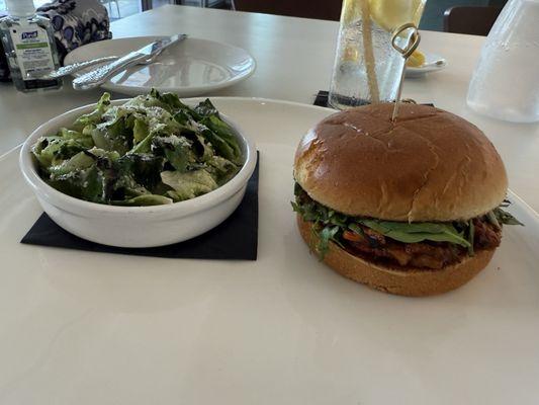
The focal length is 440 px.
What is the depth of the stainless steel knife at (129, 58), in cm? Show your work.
Opposite edges: (74, 88), (186, 35)
Physical size across the view ≈ 10.9 cm
Size in pixels = √((186 - 74)² + (88 - 35)²) = 124 px
Distance from the camera = focal length · physical size / size in pixels = 440 · 10.9 / 124 = 38.7 cm
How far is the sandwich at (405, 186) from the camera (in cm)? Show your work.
Opposite edges: (296, 220), (518, 221)
Physical size across the view ≈ 10.8 cm
Size in pixels = √((518 - 296)² + (221 - 220)²) = 222 px
Distance from the camera = focal length · physical size / size in pixels = 440 · 10.8 / 222 = 21.4 cm
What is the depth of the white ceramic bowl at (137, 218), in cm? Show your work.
Opposite edges: (19, 154), (254, 171)
Physical size across the view ≈ 11.8 cm
Size in pixels = √((254 - 19)² + (171 - 154)²) = 236 px
Distance from the camera = focal length · physical size / size in pixels = 440 · 11.8 / 236 = 22.0 cm
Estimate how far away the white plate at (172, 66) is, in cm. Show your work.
Opposite edges: (64, 64), (254, 69)
Physical size across the view ≈ 18.7 cm
Size in pixels = √((254 - 64)² + (69 - 64)²) = 190 px
Distance from the camera = focal length · physical size / size in pixels = 440 · 18.7 / 190 = 43.3 cm
